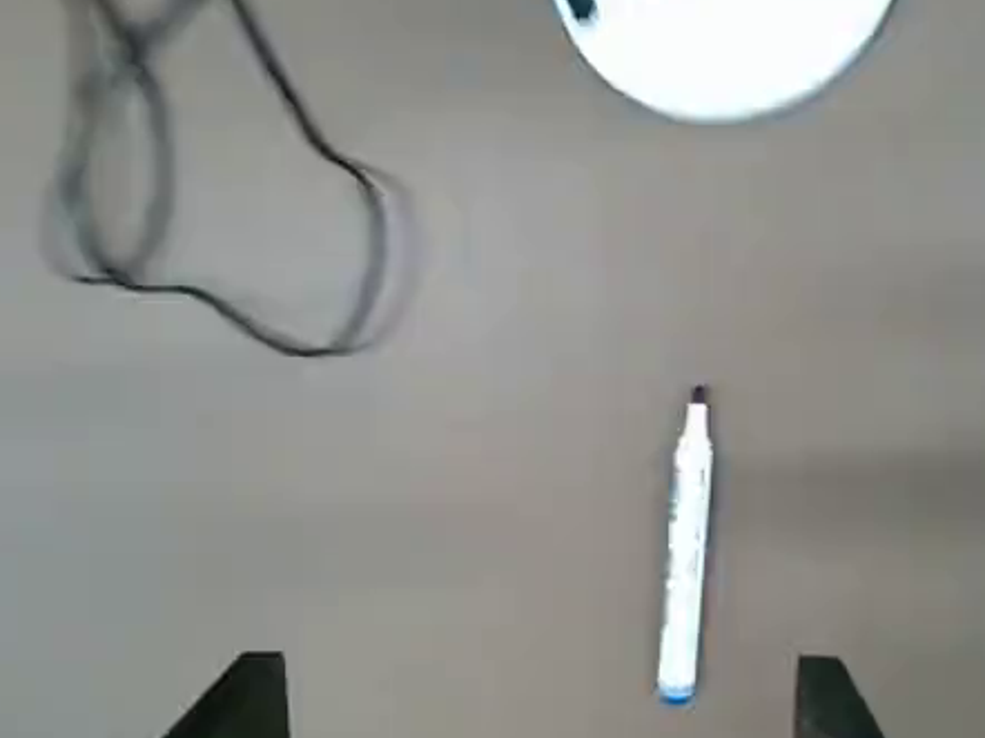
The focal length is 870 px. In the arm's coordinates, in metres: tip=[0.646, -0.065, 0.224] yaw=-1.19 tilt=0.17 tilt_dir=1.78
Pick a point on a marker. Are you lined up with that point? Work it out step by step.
Marker: at (685, 585)
Where the gripper would land: (665, 455)
Offset right in the picture ~ 0.010 m
Offset up in the picture ~ -0.053 m
Picture right, in the arm's axes = (cos(yaw), sin(yaw)) = (cos(-1.19), sin(-1.19)) = (0.372, -0.928)
Picture up, in the arm's axes = (-sin(yaw), cos(yaw)) = (0.928, 0.372)
Move = offset right * picture right + offset up * picture up = 0.010 * (0.372, -0.928) + (-0.053) * (0.928, 0.372) = (-0.045, -0.029) m
Target = tip + move = (0.646, -0.065) + (-0.045, -0.029) = (0.601, -0.094) m
Length of the move = sqrt((-0.045)**2 + (-0.029)**2) = 0.054 m
Lined up (within 0.02 m)? 0.054 >= 0.02, so no
